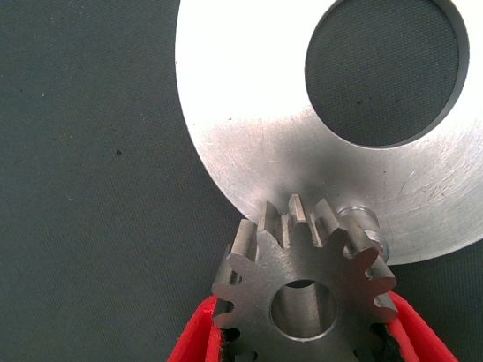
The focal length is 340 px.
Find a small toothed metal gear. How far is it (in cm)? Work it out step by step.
Pixel: (285, 273)
Edges: (231, 246), (374, 341)
Size in the image = √((374 − 231)² + (341 − 246)²) = 172 px
Physical size ≈ 3.9 cm
Depth = focal length × physical size / size in the image = 340 × 3.9 / 172 = 7.7 cm
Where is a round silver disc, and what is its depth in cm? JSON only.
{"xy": [441, 189], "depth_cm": 12.1}
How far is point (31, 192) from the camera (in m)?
0.142
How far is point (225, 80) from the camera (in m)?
0.117
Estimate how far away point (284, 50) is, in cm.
11.3
